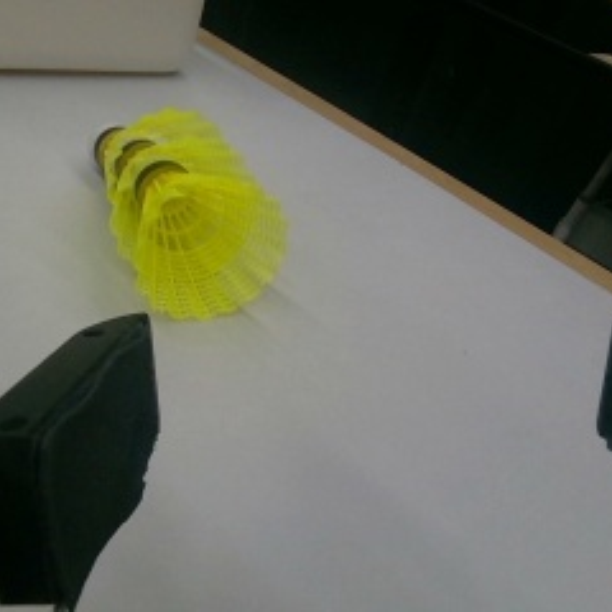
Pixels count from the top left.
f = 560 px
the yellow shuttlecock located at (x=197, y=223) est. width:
0.063 m
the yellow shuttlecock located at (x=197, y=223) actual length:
0.101 m
